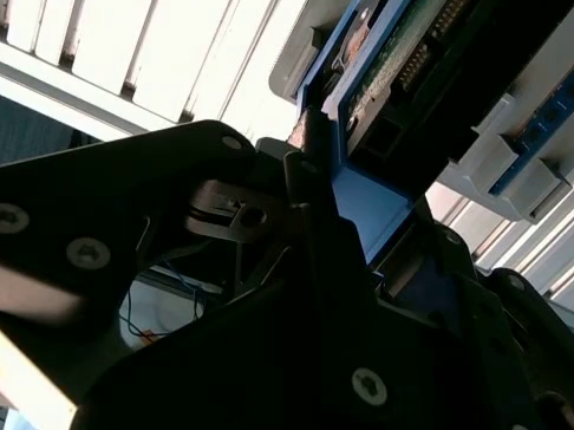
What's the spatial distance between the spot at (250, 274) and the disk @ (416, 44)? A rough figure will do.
7cm.

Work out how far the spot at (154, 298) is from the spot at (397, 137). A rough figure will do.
130cm.

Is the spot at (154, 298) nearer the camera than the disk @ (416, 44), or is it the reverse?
The disk @ (416, 44).

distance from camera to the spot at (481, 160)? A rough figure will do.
30cm.

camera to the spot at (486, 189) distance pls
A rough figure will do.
29cm.

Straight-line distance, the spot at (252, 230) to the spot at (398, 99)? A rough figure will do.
5cm.

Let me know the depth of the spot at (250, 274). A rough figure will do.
11cm.

